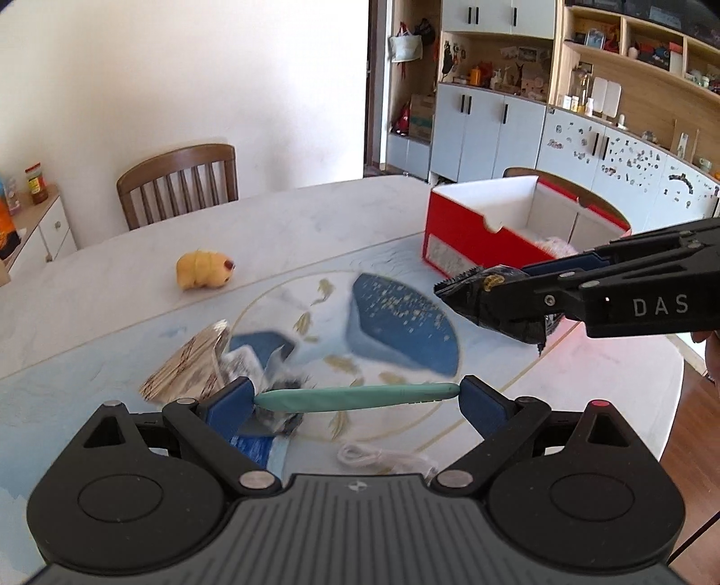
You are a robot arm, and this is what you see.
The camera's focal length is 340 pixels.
Input: Depth to pixel [476, 357], please. Answer in cm. Round it. Don't use digits.
Output: thirty-four centimetres
Input: Depth of the green pen @ [355, 397] from the viewer (cm)? Round it. Don't use digits.
Output: fourteen centimetres
Input: How far would I have to move to get from the worktop @ [112, 287] to the green pen @ [355, 397] in a straight line (cm)? Round it. Don't use digits.
Output: forty-six centimetres
Input: Report the depth value at pixel [475, 158]. Answer in cm. Round it. Don't use digits.
Output: two hundred twenty-seven centimetres
Input: Which is nearer in depth, the worktop @ [112, 287] or pixel [356, 124]?
Output: the worktop @ [112, 287]
Input: how far away is pixel [120, 184] from the camera in this shot
Answer in cm. Round it. Don't use digits.
Output: eighty-four centimetres
Input: Are the camera and pixel [398, 337] separated by more than 80 centimetres? Yes or no?
Output: no
